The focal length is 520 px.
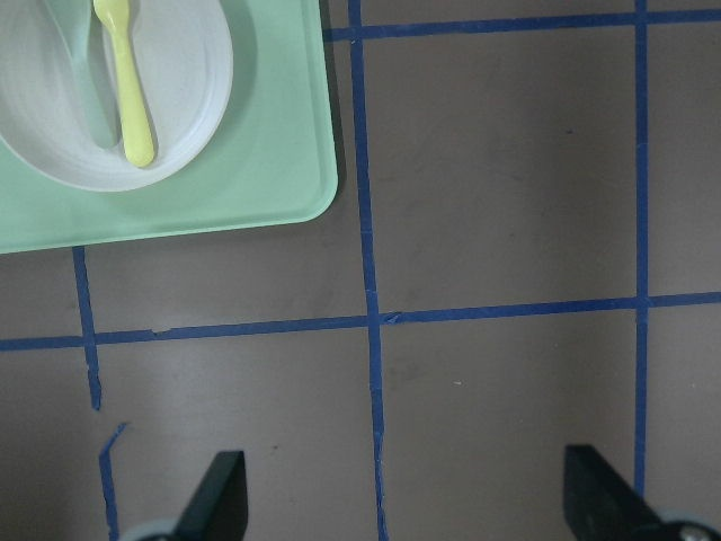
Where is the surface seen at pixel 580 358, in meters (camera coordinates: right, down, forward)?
(0.193, 0.077, 0.462)

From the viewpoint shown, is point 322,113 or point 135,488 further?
point 135,488

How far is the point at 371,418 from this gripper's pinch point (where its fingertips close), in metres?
0.312

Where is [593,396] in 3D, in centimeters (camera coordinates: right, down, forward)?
(20.7, 11.1, 46.8)

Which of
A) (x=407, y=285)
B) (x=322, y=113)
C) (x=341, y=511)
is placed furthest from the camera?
(x=341, y=511)

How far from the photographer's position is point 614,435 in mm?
474

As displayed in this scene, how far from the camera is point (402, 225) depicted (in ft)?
1.442

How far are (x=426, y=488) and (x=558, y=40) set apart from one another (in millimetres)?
401

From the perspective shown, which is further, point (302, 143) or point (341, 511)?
point (341, 511)

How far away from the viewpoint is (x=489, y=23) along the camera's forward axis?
417 millimetres

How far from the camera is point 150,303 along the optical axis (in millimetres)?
442

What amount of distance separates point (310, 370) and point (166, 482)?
166 mm

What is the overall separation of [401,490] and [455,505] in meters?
0.052

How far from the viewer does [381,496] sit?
1.561 ft

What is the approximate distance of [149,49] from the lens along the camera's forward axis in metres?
0.410

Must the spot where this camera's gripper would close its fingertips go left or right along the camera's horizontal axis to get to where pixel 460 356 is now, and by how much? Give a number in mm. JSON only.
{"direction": "right", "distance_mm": 74}

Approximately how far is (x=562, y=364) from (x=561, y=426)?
0.058 metres

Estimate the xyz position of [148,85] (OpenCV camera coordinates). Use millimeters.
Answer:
(-169, -148, 414)

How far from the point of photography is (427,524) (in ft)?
1.579

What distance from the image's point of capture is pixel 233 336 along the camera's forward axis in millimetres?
449

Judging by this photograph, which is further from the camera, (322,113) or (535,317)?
(535,317)

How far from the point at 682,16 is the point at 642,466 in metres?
0.390

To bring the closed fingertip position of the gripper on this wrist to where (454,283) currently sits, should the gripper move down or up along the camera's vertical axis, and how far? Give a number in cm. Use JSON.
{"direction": "up", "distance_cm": 4.8}

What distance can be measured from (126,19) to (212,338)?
260 mm

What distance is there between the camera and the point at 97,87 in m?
0.413

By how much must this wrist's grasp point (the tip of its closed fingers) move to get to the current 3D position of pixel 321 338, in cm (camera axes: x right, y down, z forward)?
(-4.7, 0.0, 29.1)

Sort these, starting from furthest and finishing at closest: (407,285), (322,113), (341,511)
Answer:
(341,511) → (407,285) → (322,113)
